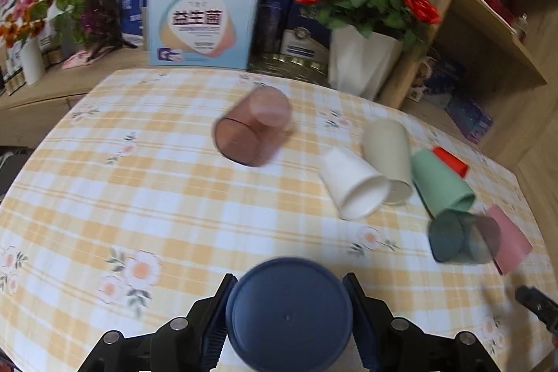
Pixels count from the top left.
From the camera's view, compared with the green cup at column 442, row 189, is the light blue box at column 199, row 22 right or left? -> left
To reach the light blue box at column 199, row 22 in this image, which way should the white cup at column 369, row 192 go vertically? -> up
Horizontally speaking, does the beige cup at column 385, row 137 need to move left or right to be in the middle of the image? -> left
Where the light blue box at column 199, row 22 is the reference, is the white cup at column 369, row 192 right or left of it in the photo? -> right
If the white cup at column 369, row 192 is the reference, is the light blue box at column 199, row 22 closer to the camera or farther away? -> farther
relative to the green cup at column 442, row 189, is the light blue box at column 199, row 22 down or up in the photo -> up
In the robot's view, is the white cup at column 369, row 192 wider than 0.03 m? -> Yes.
